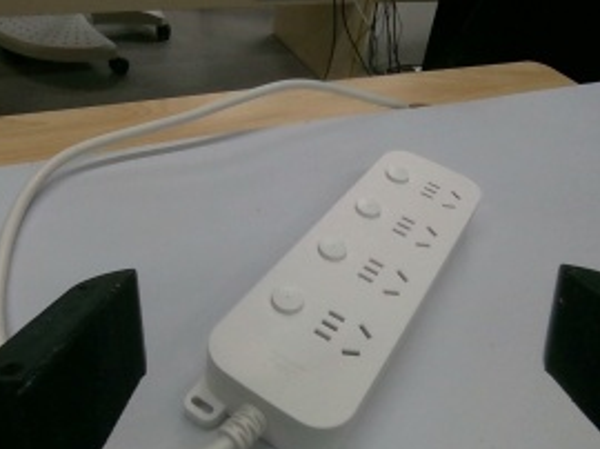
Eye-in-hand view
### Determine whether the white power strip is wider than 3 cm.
yes

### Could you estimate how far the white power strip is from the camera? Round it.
22 cm

